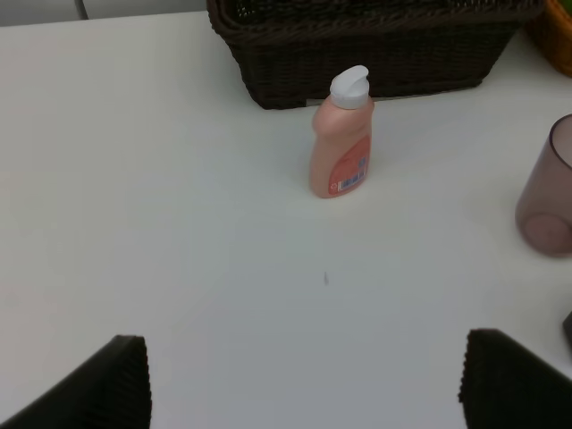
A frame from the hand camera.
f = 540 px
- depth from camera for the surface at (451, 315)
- Around 40.1 cm
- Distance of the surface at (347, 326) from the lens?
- Around 39.5 cm
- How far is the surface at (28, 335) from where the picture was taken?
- Around 39.0 cm
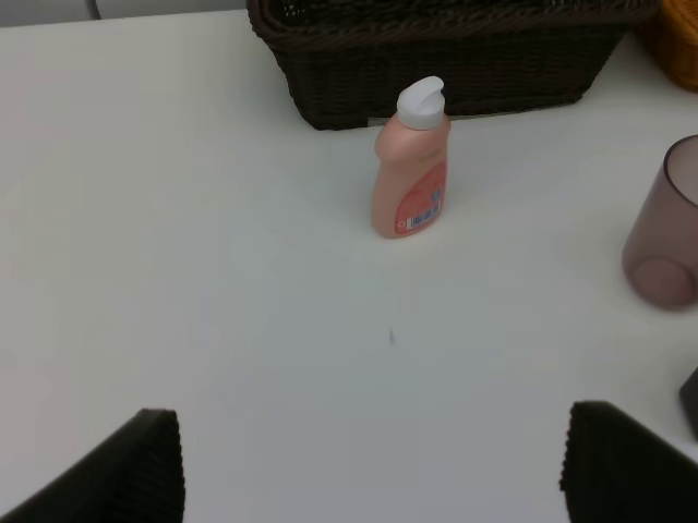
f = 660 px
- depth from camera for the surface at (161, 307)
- Around 45.0 cm
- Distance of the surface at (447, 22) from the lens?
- Around 45.7 cm
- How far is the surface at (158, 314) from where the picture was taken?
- Around 44.7 cm
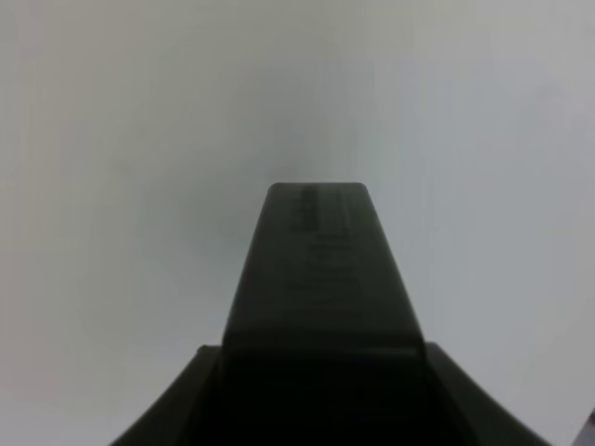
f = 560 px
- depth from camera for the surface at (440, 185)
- Around 24.3 cm
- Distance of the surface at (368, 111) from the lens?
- Around 23.5 cm
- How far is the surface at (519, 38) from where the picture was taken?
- Around 22.7 cm
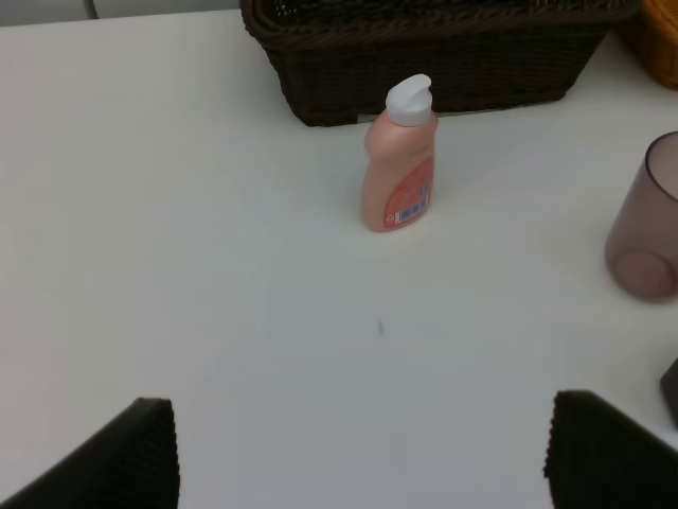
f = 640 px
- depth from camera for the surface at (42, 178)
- Around 52.2 cm
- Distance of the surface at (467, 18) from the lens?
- Around 45.9 cm
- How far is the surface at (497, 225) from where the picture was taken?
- Around 49.6 cm
